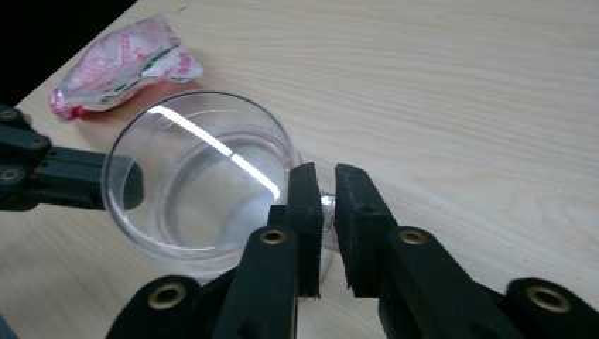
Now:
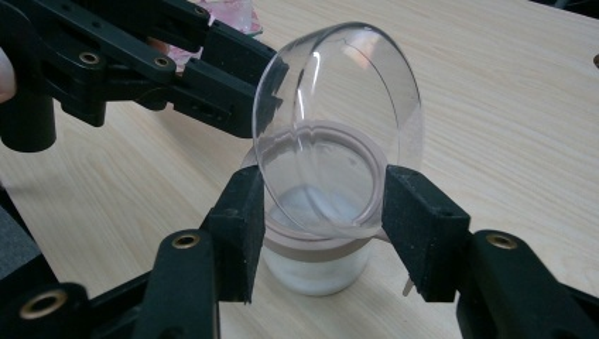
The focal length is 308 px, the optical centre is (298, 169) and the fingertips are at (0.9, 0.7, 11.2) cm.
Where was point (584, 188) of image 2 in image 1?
[548, 118]
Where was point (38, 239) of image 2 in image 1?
[7, 316]
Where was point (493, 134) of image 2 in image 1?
[445, 85]
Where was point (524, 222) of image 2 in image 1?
[491, 171]
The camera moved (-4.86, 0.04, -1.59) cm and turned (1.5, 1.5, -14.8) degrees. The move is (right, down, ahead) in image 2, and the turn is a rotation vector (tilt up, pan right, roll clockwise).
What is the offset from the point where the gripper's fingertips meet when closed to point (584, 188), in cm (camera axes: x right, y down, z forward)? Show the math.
Match in image 1: (548, 118)
Lens distortion: small
Corrected for the turn = (548, 118) rotated by (-1.5, -1.5, 14.8) degrees = (538, 190)
Shift in x = 538 - 584 = -46 px
Pixels from centre = 538 - 298 = 240 px
Depth = (focal length * move right - pixels from centre * move ahead) / shift = (308 * (-4.86) - 240 * (-1.59)) / (-46) = (-1496.88 - (-381.6)) / (-46) = -1115.28 / (-46) = 24.2 cm
Right of the camera ~ 22.6 cm
Down from the camera ~ 1.6 cm
From the fingertips = (right, down, depth) - fingertips = (22.6, 1.6, 24.2) - (0.9, 0.7, 11.2) = (21.7, 0.9, 13.0) cm
Between the fingers? no
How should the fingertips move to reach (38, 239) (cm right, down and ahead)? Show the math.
Match in image 1: (7, 316)
Lens distortion: small
Corrected for the turn = (7, 316) rotated by (-1.5, -1.5, 14.8) degrees = (-42, 246)
Shift in x = -42 - 38 = -80 px
Pixels from centre = -42 - 298 = -340 px
Depth = (focal length * move right - pixels from centre * move ahead) / shift = (308 * (-4.86) - (-340) * (-1.59)) / (-80) = (-1496.88 - 540.6) / (-80) = -2037.48 / (-80) = 25.5 cm
Right of the camera ~ -21.8 cm
Down from the camera ~ 5.9 cm
From the fingertips = (right, down, depth) - fingertips = (-21.8, 5.9, 25.5) - (0.9, 0.7, 11.2) = (-22.7, 5.2, 14.3) cm
Between the fingers? no
